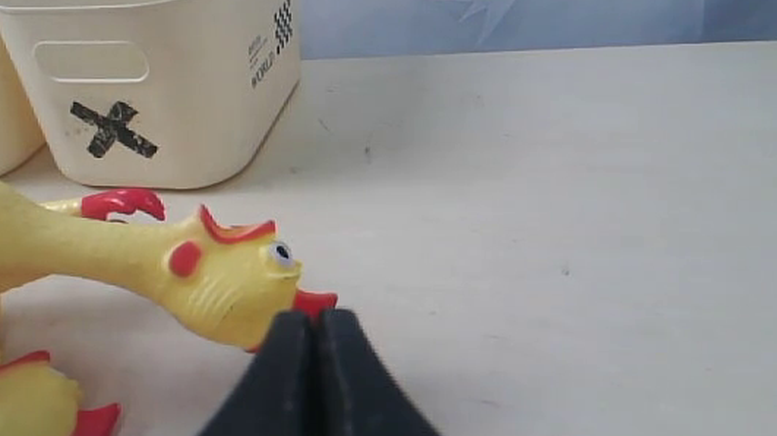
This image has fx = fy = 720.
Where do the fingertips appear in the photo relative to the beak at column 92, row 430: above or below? above
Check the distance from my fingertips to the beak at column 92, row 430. 25.0cm
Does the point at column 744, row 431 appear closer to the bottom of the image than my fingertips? yes
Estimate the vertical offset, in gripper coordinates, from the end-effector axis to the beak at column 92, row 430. down: 15.6cm
